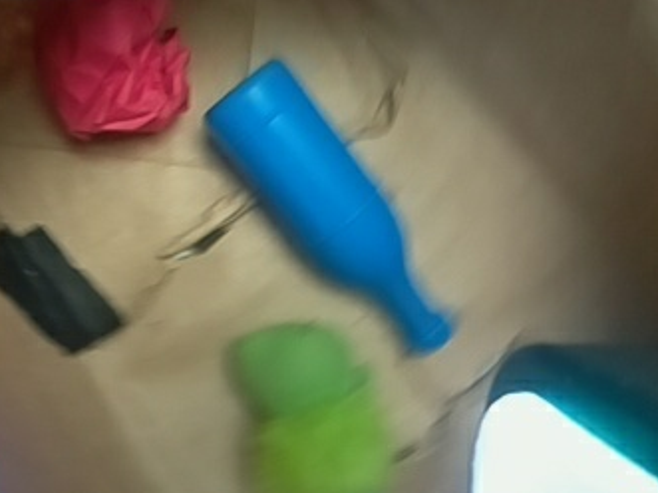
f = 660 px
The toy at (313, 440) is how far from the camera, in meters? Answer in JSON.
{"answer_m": 0.211}

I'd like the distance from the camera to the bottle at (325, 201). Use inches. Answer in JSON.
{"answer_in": 8.5}

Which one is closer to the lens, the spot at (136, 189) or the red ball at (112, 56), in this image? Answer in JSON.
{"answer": "red ball at (112, 56)"}

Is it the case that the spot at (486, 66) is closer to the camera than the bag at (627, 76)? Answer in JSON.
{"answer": false}

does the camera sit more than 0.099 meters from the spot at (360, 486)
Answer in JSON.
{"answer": true}

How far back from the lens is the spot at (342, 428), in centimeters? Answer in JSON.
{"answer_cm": 21.2}

